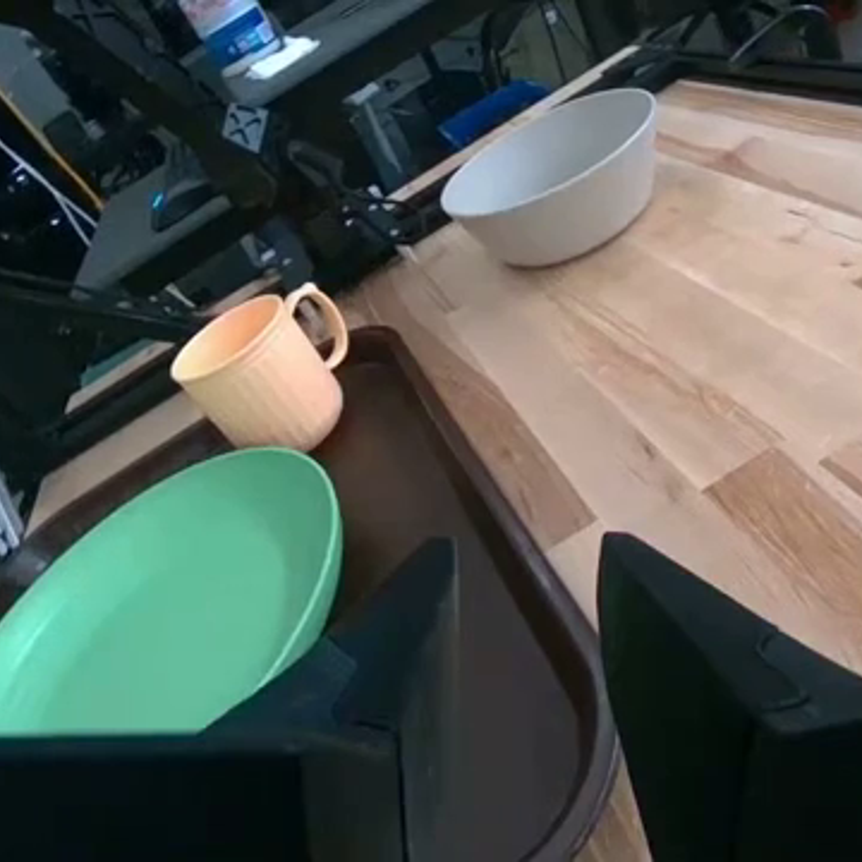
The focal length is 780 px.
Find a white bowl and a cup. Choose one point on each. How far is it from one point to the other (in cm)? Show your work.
White bowl: pixel (556, 199), depth ≈ 51.3 cm
Cup: pixel (252, 369), depth ≈ 48.2 cm
Gap across the image ≈ 22.6 cm
Depth gap = 51.3 - 48.2 = 3.1 cm
Total distance = sqrt(gap across the image^2 + depth gap^2) = sqrt(22.6^2 + 3.1^2) = 22.8 cm
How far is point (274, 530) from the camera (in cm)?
46.2
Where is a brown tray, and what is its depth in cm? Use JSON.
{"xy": [535, 769], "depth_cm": 28.2}
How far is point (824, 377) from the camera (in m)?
0.36
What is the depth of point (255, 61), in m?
1.19
